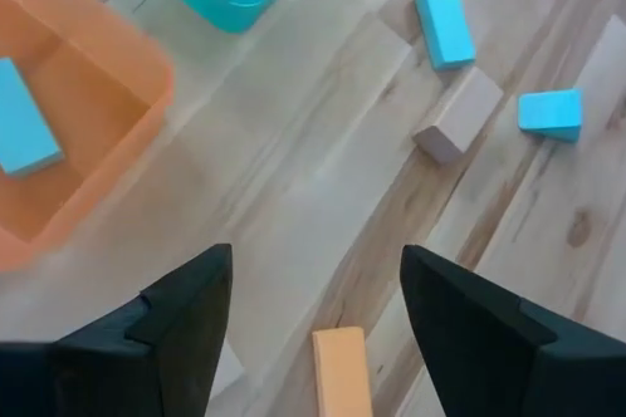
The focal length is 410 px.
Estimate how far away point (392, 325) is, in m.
0.271
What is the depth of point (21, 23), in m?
0.242
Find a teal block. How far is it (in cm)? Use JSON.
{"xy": [5, 113], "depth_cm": 21.8}
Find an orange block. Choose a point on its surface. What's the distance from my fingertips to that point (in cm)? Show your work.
Where the fingertips would meet: at (324, 266), depth ≈ 11.0 cm
Orange block: at (341, 366), depth ≈ 24.5 cm
Ahead = object depth - fingertip depth = 24.5 - 11.0 = 13.5 cm
Right of the fingertips ≈ 2.3 cm
Down from the fingertips ≈ 8.4 cm
Total distance = √(ahead² + right² + down²) = √(13.5² + 2.3² + 8.4²) = 16.1 cm
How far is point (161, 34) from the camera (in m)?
0.262
